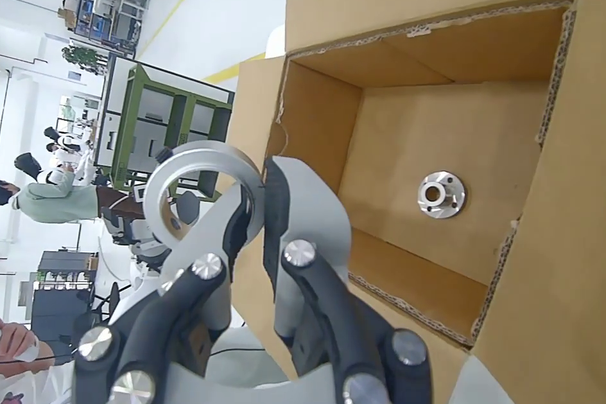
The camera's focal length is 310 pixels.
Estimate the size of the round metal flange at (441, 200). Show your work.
True size ≈ 5.8 cm
Opposite edges: (441, 171), (441, 218)
Apparent size = 218 - 171 = 47 px
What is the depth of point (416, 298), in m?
0.26
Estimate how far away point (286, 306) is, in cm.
8.8
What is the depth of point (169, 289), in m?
0.08
